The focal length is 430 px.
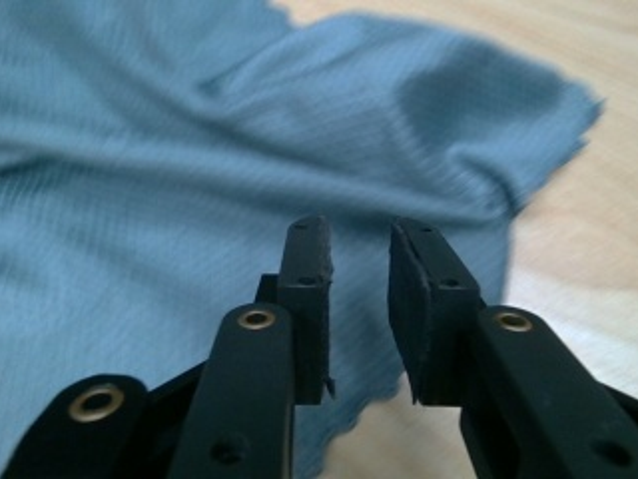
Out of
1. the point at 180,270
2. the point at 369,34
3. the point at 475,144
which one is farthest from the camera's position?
the point at 369,34

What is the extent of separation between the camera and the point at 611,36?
167mm

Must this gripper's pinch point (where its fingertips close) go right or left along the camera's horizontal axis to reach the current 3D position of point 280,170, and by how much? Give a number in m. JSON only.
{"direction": "left", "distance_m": 0.021}

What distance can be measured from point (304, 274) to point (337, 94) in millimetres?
77

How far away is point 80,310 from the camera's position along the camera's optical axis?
0.111 metres

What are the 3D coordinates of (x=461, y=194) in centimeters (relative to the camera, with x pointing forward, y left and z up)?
(13.0, -4.3, 1.4)

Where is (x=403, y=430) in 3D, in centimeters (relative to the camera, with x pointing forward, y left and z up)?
(11.3, -2.2, -5.0)

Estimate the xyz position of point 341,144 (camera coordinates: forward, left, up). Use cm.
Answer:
(13.0, -0.7, 2.9)

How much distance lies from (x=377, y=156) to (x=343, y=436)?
79 mm

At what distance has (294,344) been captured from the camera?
70mm

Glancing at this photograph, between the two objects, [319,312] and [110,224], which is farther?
[110,224]

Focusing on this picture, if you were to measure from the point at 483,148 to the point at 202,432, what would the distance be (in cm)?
12.2

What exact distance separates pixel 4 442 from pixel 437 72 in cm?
15.8

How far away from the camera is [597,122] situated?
15.0cm

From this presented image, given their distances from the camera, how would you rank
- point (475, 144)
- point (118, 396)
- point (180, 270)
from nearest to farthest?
1. point (118, 396)
2. point (180, 270)
3. point (475, 144)

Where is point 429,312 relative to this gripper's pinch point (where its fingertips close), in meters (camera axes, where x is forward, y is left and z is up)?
(-0.037, -0.009, -0.004)

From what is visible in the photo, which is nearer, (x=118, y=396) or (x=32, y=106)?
(x=118, y=396)

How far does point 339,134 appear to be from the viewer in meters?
0.131

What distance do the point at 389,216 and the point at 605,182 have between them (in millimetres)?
78

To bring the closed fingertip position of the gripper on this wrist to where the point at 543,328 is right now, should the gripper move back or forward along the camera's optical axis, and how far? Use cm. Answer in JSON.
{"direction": "back", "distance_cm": 4.2}

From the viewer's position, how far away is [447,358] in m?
0.075

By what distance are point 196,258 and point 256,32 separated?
0.097 m

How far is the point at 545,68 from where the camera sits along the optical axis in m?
0.151

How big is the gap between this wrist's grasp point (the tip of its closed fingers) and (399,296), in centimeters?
2.3

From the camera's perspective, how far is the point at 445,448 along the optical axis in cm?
11.1

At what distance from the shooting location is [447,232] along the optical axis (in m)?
0.124
